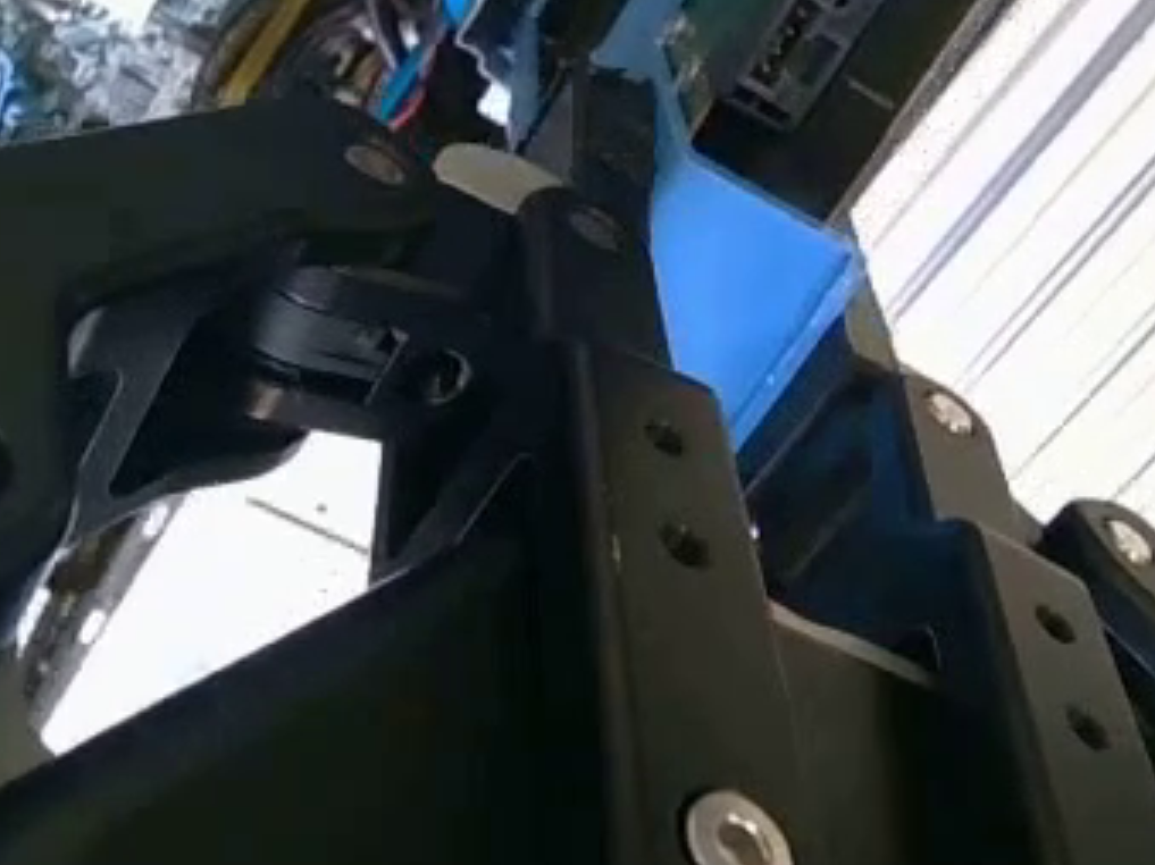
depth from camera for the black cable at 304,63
about 314 millimeters

